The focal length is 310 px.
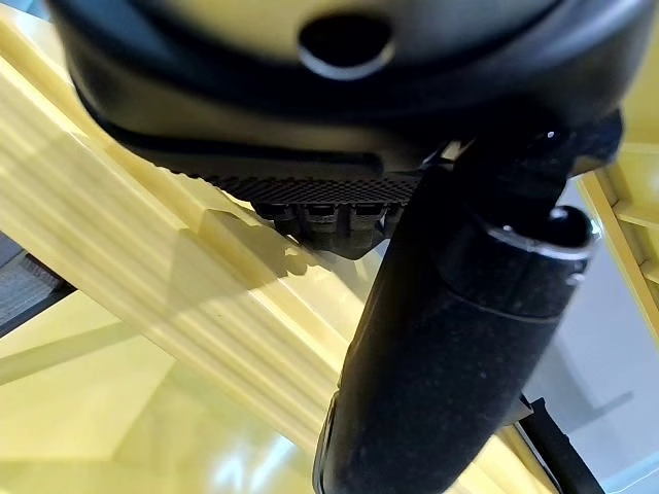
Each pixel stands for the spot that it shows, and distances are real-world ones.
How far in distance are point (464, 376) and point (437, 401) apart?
0.033 feet

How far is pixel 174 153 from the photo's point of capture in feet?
0.205

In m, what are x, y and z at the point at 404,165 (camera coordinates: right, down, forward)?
(0.013, -0.020, 0.067)

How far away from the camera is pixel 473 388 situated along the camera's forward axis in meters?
0.071

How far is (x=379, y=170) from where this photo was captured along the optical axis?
2.65 inches

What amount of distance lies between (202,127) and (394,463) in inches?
3.66

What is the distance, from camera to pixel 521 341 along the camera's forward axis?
0.065m

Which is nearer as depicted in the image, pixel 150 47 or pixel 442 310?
pixel 150 47

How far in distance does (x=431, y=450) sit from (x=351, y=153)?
7.5cm

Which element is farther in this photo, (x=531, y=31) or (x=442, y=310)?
(x=442, y=310)

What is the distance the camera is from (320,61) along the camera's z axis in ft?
0.162

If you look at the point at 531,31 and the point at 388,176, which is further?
the point at 388,176

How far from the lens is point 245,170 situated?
2.67 inches

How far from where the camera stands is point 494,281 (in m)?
0.061

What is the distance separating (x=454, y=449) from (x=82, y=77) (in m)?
0.109

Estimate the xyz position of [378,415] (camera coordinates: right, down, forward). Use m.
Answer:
(0.009, 0.041, 0.082)

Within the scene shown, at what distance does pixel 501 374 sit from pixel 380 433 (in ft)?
0.116

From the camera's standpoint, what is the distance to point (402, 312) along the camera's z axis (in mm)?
73

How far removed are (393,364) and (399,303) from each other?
0.052 feet

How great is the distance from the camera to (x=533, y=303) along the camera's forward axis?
6.2 cm

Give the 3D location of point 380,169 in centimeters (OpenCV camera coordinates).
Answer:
(0.8, -1.9, 6.7)
